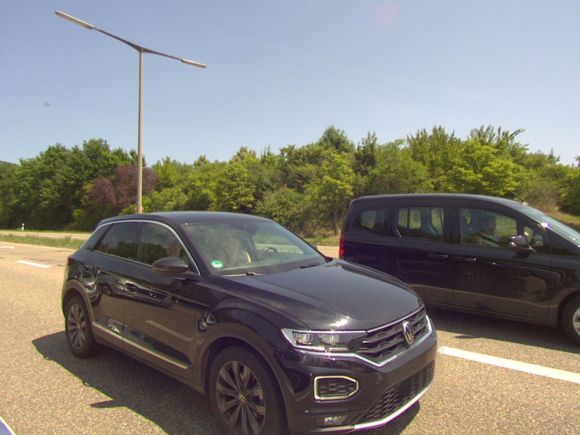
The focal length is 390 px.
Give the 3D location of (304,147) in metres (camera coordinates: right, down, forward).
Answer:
(1.32, -6.45, 37.03)

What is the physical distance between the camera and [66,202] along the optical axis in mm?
58256

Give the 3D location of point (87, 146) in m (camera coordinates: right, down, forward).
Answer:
(-30.13, -10.29, 57.66)

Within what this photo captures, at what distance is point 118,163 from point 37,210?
19.0m

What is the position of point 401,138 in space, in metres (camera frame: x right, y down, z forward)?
(8.36, -5.78, 29.50)

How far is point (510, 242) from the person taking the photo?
4911mm

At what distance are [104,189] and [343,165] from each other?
31.1 m

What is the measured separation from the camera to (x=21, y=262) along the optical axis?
13781mm

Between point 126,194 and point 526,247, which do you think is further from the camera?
point 126,194

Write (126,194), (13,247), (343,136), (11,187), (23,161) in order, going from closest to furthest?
1. (13,247)
2. (343,136)
3. (126,194)
4. (11,187)
5. (23,161)

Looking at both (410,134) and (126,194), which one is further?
(126,194)

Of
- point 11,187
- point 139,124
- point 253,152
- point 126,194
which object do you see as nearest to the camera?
point 139,124

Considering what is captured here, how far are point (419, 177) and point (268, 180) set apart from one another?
13.6 m

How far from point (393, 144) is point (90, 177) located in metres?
47.3

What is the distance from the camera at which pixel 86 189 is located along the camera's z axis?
53.0 metres

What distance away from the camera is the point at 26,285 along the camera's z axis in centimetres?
892

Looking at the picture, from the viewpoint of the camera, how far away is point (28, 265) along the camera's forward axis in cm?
1274

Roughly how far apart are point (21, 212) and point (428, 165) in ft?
247

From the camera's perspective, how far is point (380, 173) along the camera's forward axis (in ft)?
96.0

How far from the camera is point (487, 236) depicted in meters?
6.08

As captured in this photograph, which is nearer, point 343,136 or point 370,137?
point 370,137

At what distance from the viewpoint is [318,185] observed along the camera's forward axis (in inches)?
1114

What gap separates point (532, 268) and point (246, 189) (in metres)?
31.8
